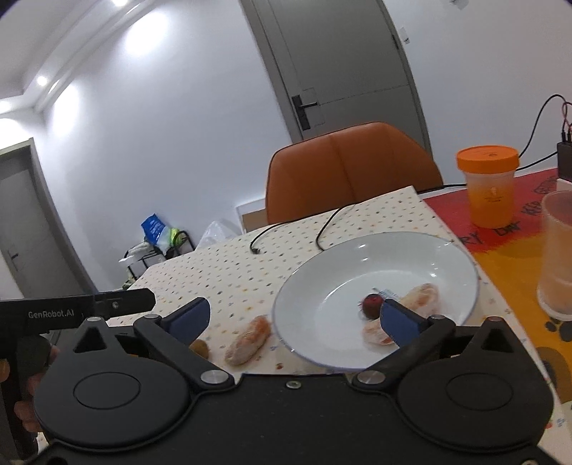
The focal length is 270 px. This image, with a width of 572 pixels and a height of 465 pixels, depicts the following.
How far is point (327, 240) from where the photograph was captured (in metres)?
0.438

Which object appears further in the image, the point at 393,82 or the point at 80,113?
the point at 80,113

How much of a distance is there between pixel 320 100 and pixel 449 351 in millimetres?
1643

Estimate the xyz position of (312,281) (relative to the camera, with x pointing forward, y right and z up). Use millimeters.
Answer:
(305, 21, -51)

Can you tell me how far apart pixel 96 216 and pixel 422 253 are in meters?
2.633

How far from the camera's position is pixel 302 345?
8.42 inches

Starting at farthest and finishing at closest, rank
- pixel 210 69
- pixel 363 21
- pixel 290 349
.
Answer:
pixel 210 69 → pixel 363 21 → pixel 290 349

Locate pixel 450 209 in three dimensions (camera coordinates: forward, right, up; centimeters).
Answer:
(40.0, 26.7, 4.6)

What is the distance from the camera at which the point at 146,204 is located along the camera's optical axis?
1.879 metres

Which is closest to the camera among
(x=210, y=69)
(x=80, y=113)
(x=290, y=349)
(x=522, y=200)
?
(x=290, y=349)

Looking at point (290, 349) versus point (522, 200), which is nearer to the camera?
point (290, 349)

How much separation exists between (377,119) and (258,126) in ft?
2.447

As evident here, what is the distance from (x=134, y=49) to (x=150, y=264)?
70.47 inches

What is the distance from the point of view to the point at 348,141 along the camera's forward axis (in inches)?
26.58

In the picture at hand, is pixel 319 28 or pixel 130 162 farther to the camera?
pixel 130 162

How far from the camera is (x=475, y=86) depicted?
0.748m

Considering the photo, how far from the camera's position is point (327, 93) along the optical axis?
1.444m

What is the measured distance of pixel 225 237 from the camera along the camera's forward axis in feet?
5.476

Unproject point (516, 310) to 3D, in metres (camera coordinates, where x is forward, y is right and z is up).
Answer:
(0.178, 0.209, -0.069)

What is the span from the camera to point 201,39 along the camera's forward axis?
1.347 metres

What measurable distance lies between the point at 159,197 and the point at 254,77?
111.8cm

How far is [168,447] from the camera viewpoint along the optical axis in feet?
0.107

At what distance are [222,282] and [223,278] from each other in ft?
0.034
